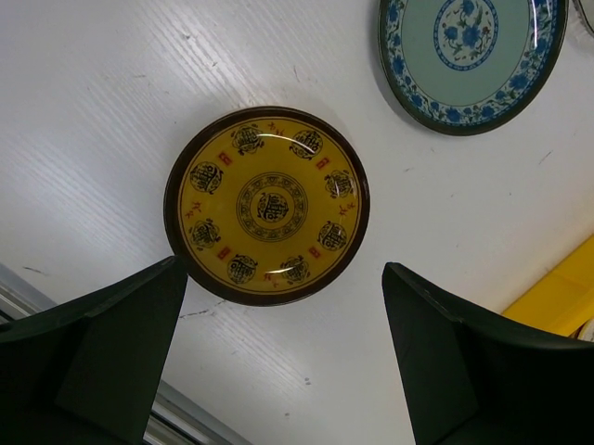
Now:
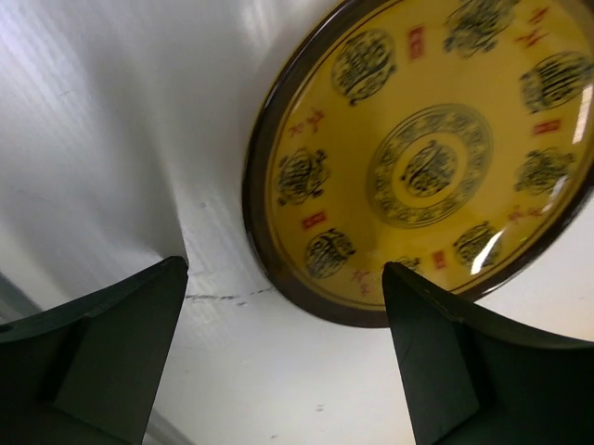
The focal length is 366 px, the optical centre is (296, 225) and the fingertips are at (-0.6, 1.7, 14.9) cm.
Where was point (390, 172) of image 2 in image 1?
[250, 215]
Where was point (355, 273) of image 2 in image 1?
[265, 275]
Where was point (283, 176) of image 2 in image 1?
[194, 236]
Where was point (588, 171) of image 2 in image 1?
[358, 174]
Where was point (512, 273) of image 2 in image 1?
[360, 244]
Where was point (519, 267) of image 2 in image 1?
[361, 239]
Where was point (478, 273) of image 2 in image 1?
[340, 251]
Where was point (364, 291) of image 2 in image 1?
[275, 284]
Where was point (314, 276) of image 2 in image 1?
[238, 283]
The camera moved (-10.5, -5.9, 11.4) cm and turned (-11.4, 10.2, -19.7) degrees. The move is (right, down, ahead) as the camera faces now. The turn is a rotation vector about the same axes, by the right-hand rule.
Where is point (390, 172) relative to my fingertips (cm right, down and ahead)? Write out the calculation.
In image 1: (250, 215)
Lens distortion: small
Without the rotation = (250, 215) rotated by (11.4, -10.2, 19.7) degrees = (200, 112)
Parallax in x = 200 - 390 = -190 px
Pixels from centre = 200 - 296 = -96 px
Depth = (focal length * move right - pixels from centre * move ahead) / parallax = (366 * (-10.5) - (-96) * 11.4) / (-190) = (-3843 - (-1094.4)) / (-190) = -2748.6 / (-190) = 14.5 cm
Right of the camera = (x - centre x) * depth / focal length = (390 - 296) * 14.5 / 366 = 3.7 cm
Down from the camera = (y - centre y) * depth / focal length = (172 - 225) * 14.5 / 366 = -2.1 cm
Offset = (right, down, depth) - fingertips = (3.7, -2.1, 14.5) - (-0.6, 1.7, 14.9) = (4.3, -3.8, -0.4) cm
Would closing now pinch that exact spot? no
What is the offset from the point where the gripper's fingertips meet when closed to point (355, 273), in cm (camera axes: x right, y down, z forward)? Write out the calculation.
In image 1: (265, 275)
Lens distortion: small
Without the rotation = (265, 275) rotated by (11.4, -10.2, 19.7) degrees = (196, 178)
Parallax in x = 196 - 355 = -159 px
Pixels from centre = 196 - 296 = -100 px
Depth = (focal length * move right - pixels from centre * move ahead) / parallax = (366 * (-10.5) - (-100) * 11.4) / (-159) = (-3843 - (-1140)) / (-159) = -2703 / (-159) = 17.0 cm
Right of the camera = (x - centre x) * depth / focal length = (355 - 296) * 17.0 / 366 = 2.7 cm
Down from the camera = (y - centre y) * depth / focal length = (273 - 225) * 17.0 / 366 = 2.2 cm
Offset = (right, down, depth) - fingertips = (2.7, 2.2, 17.0) - (-0.6, 1.7, 14.9) = (3.3, 0.5, 2.1) cm
Would closing now pinch that exact spot? no
